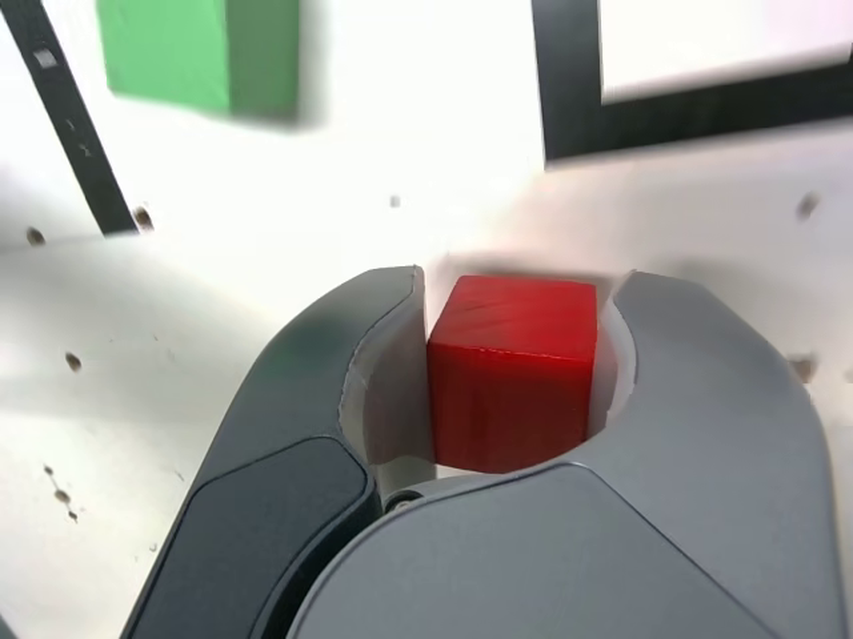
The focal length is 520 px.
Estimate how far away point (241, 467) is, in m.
0.072
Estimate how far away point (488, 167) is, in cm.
17.1
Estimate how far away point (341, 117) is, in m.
0.176
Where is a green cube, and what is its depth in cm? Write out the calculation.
Location: (220, 56)
Endpoints: (105, 59), (297, 59)
Apparent size = 297 − 105 = 192 px
True size ≈ 5.5 cm
Distance from the camera = focal length × true size / apparent size = 520 × 5.5 / 192 = 14.9 cm
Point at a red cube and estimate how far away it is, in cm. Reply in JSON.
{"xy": [511, 349], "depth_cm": 12.1}
